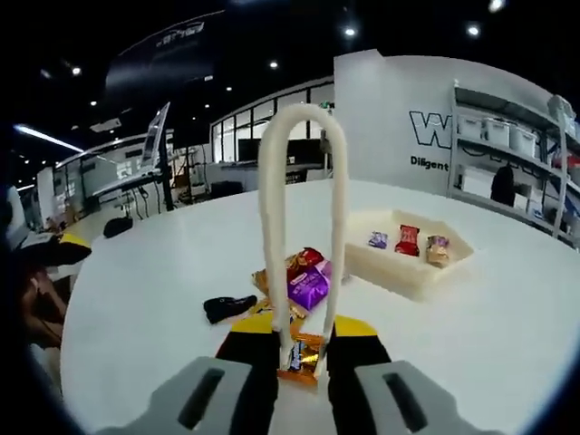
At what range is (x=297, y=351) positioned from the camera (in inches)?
3.97

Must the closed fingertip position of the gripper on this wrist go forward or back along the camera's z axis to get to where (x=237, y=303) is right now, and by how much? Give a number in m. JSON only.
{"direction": "forward", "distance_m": 0.028}

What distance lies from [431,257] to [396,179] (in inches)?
93.61

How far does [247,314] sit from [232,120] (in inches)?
227.31

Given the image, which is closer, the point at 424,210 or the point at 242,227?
the point at 242,227

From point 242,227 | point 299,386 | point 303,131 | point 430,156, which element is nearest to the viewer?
point 299,386

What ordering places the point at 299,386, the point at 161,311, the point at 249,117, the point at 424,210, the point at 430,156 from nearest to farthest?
the point at 299,386, the point at 161,311, the point at 424,210, the point at 430,156, the point at 249,117

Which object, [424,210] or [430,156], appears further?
[430,156]

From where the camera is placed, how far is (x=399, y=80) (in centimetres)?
165.8

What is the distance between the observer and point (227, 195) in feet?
7.747

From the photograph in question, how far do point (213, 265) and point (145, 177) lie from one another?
48.7 cm

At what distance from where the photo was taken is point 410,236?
0.842 feet

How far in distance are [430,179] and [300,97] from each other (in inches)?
114.14

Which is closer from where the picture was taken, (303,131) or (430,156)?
(430,156)

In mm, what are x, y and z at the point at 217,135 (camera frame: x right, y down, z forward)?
(-2598, -2924, 5075)

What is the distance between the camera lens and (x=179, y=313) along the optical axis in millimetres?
143

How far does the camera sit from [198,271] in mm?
211

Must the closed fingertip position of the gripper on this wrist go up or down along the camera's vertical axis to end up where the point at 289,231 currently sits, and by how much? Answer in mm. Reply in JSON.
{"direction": "up", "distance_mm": 50}

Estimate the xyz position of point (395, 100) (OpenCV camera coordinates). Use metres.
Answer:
(1.230, -1.652, 1.813)

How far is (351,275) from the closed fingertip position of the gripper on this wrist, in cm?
9.4

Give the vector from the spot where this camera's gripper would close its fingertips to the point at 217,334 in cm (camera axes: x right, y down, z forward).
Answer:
(-7.8, 3.2, 0.1)

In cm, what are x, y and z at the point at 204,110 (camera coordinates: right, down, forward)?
(-279.4, -347.0, 428.0)

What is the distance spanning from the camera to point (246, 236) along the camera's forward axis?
30.8cm

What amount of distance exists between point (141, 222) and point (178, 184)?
5.154 metres

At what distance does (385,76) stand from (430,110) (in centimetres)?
74.8

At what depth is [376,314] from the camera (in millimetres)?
151

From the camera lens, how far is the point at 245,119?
14.067 ft
